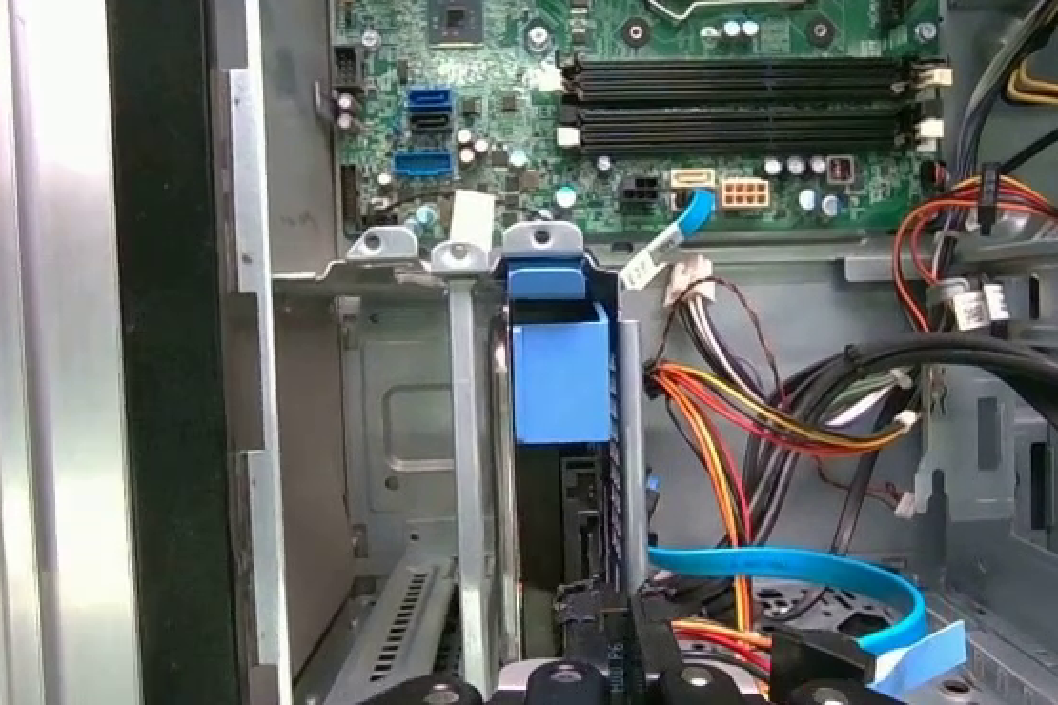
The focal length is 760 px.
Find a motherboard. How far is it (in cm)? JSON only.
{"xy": [586, 46], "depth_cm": 30.3}
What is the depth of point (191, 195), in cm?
14.5
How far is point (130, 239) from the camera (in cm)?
14.5
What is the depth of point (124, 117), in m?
0.144
